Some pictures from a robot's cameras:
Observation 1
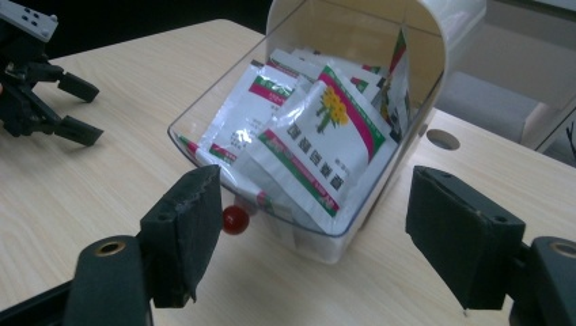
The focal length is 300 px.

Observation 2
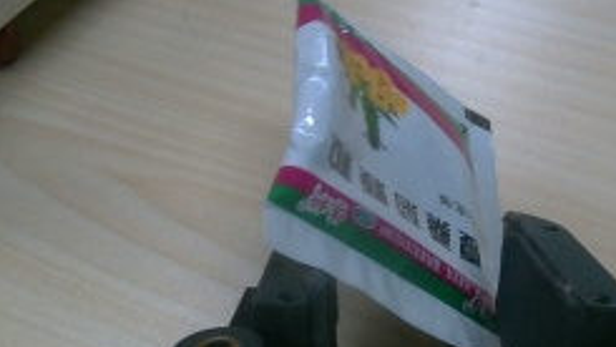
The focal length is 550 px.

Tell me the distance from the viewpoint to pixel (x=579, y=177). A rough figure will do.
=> Depth: 6 inches.
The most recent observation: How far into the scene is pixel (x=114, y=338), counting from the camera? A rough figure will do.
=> Pixel (x=114, y=338) sits about 5 inches away.
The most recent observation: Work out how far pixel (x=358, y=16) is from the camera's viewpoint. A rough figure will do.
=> Estimated at 8 inches.
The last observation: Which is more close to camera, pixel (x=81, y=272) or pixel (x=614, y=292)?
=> Going with pixel (x=614, y=292).
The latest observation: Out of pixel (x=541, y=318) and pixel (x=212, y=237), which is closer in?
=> I'd say pixel (x=541, y=318).
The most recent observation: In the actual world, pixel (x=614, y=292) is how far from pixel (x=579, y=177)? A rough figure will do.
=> Straight line: 3 inches.
